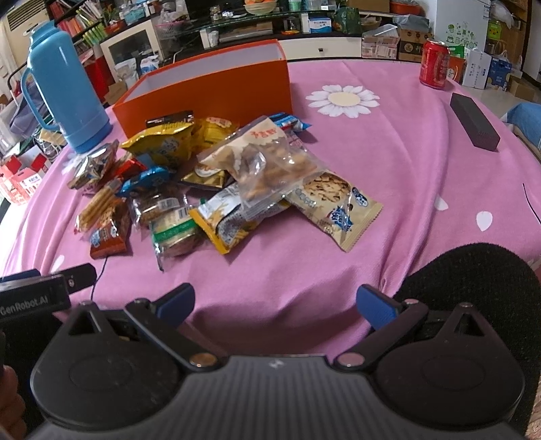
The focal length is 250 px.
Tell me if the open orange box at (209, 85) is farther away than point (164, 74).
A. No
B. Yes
A.
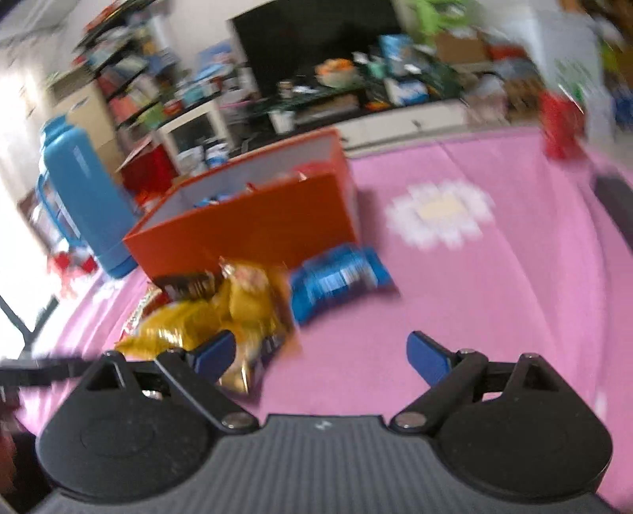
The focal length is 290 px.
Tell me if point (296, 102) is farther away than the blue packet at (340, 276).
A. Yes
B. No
A.
